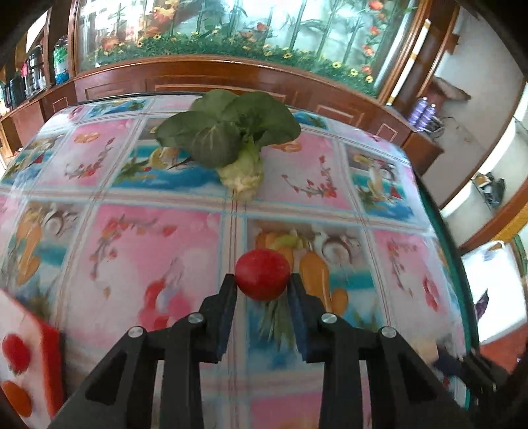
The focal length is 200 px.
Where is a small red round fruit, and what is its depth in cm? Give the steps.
Location: (262, 275)
Endpoints: (234, 274), (290, 274)
Size in pixels = 290 - 234 = 56 px
Actual size ≈ 3.2 cm
Depth = focal length × actual size / size in pixels = 200 × 3.2 / 56 = 11.4 cm
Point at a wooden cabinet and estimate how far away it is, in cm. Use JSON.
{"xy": [231, 77], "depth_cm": 76.1}
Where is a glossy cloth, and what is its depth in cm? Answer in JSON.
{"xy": [148, 250], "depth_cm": 13.9}
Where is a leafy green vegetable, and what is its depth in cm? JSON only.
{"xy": [228, 138], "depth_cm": 15.5}
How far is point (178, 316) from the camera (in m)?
0.119
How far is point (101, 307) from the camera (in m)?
0.105
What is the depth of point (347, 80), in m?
0.806
